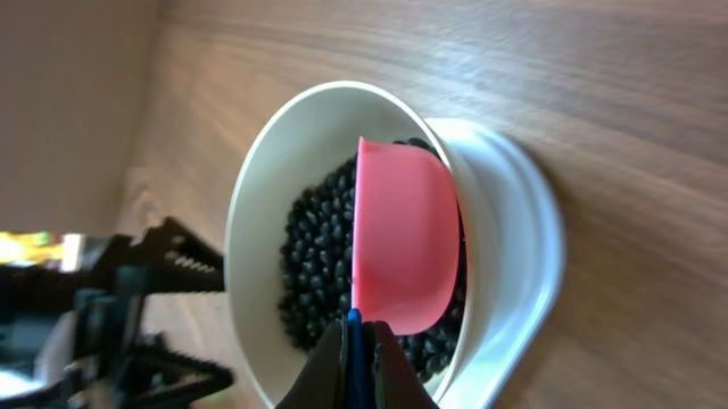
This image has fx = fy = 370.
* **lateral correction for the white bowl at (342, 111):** left: 1.0 cm
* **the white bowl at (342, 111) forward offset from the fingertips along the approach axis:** 13.2 cm
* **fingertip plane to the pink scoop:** 4.1 cm
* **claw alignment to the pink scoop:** right: 1.5 cm, up: 1.8 cm
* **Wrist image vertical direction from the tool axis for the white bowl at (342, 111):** up
